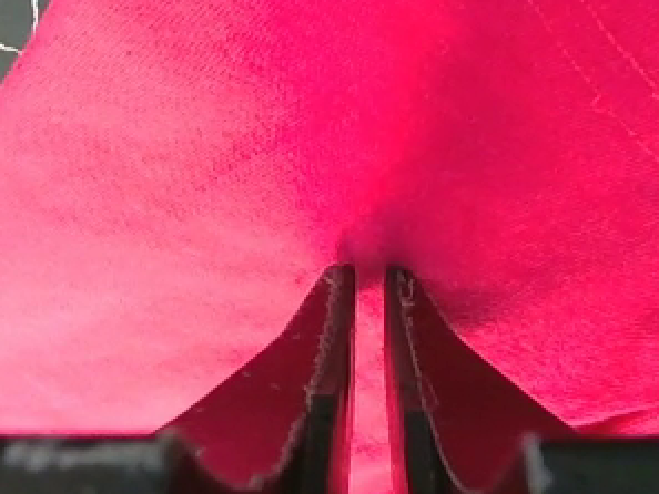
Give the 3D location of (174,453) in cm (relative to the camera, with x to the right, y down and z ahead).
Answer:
(-0.7, 0.9, 4.1)

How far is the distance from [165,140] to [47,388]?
4.55 inches

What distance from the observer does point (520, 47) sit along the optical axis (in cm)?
10.4

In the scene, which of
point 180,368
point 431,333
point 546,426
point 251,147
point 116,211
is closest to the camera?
point 546,426

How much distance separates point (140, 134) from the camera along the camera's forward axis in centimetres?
14.6

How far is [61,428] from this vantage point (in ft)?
0.817

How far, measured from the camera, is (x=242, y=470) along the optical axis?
7.2 cm

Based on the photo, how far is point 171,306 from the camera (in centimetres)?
18.1

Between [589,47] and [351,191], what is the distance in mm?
46

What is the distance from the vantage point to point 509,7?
0.331 ft

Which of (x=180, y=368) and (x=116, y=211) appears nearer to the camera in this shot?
(x=116, y=211)

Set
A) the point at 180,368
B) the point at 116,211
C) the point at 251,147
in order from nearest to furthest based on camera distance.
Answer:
1. the point at 251,147
2. the point at 116,211
3. the point at 180,368

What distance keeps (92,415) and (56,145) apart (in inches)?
3.91

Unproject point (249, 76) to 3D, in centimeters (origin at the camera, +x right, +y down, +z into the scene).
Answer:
(-1.2, -2.5, 12.7)

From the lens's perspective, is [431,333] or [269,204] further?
[269,204]

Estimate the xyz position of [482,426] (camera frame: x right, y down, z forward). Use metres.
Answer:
(0.015, 0.017, 0.083)

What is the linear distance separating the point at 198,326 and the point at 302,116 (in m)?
0.069

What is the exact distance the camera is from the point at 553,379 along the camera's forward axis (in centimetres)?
14.3

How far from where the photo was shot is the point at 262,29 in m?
0.119

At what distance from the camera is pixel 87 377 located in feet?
0.724

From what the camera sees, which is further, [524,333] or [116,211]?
[116,211]

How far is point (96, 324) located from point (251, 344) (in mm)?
42

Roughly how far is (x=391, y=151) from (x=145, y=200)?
0.054 meters
